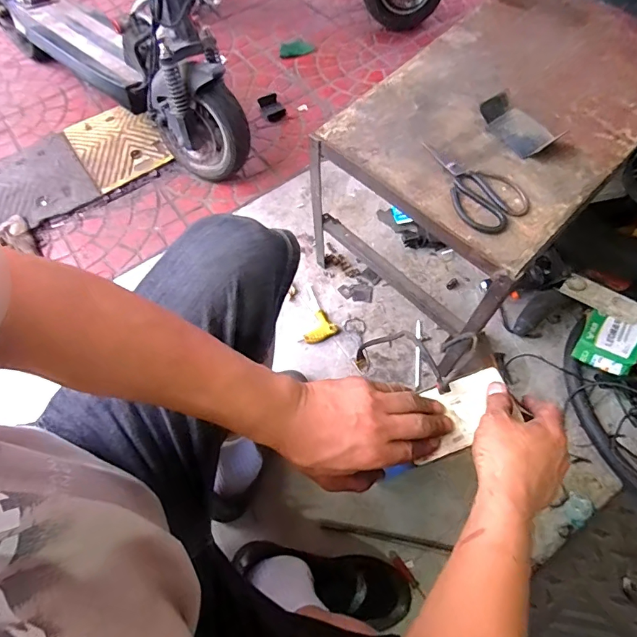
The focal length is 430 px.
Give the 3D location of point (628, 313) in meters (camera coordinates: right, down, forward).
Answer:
(0.596, -0.009, 0.836)

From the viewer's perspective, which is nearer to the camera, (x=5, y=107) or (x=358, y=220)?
(x=358, y=220)

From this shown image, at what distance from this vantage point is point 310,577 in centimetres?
62.6

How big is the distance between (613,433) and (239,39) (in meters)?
1.471

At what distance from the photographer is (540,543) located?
2.440ft

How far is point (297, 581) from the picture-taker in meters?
0.612

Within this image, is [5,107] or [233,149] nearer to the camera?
[233,149]

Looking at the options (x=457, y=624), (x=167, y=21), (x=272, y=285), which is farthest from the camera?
(x=167, y=21)

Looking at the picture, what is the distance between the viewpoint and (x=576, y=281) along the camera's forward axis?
88.6cm

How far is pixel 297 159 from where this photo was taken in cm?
107.9

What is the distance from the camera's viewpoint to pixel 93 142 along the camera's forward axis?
112.9cm

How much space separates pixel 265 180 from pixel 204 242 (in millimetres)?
676

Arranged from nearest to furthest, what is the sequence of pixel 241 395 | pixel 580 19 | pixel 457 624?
pixel 457 624
pixel 241 395
pixel 580 19

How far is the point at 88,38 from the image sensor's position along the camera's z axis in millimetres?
1095

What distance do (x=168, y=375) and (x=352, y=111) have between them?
0.497 metres

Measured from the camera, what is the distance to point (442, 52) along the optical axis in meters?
0.681

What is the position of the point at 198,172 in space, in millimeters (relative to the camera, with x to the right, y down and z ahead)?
(-287, -351, 1043)

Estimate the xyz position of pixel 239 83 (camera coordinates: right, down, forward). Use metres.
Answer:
(-0.228, -0.673, 1.246)

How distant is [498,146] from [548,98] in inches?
4.96

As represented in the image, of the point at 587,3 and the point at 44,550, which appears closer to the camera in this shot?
the point at 44,550

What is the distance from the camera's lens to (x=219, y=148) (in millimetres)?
1026

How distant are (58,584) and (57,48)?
1208 mm

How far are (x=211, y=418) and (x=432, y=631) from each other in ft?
0.734
